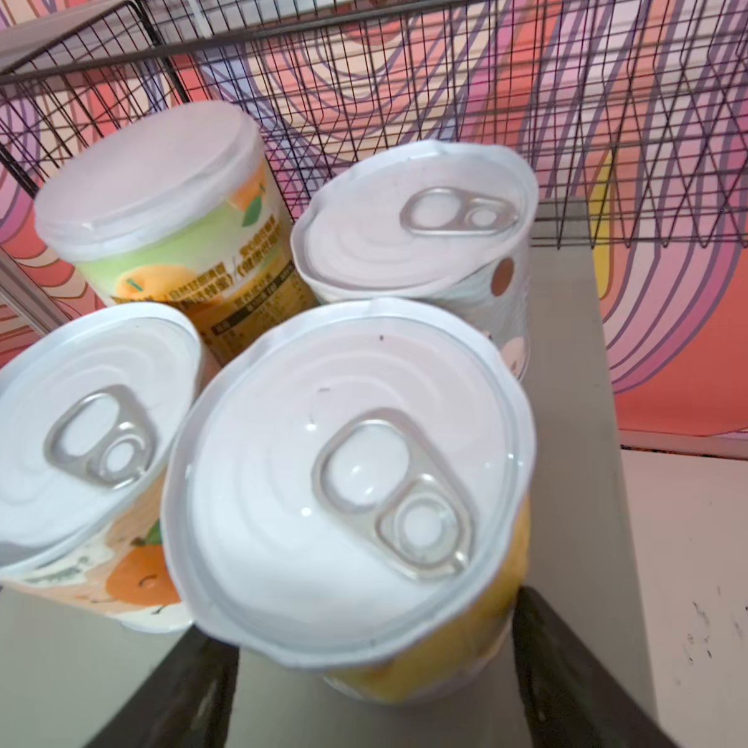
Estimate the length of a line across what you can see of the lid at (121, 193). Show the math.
Real size ≈ 7.3 cm
Edges: (38, 234), (258, 127)
Size in pixels = √((258 − 38)² + (234 − 127)²) = 245 px
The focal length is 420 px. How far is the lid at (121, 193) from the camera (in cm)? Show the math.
Depth = focal length × real size ÷ size in pixels = 420 × 7.3 ÷ 245 = 12.5 cm
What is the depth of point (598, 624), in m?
0.108
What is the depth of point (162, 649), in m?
0.130
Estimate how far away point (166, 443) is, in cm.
9.8
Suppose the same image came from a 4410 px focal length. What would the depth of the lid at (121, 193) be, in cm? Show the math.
Depth = focal length × real size ÷ size in pixels = 4410 × 7.3 ÷ 245 = 131.4 cm
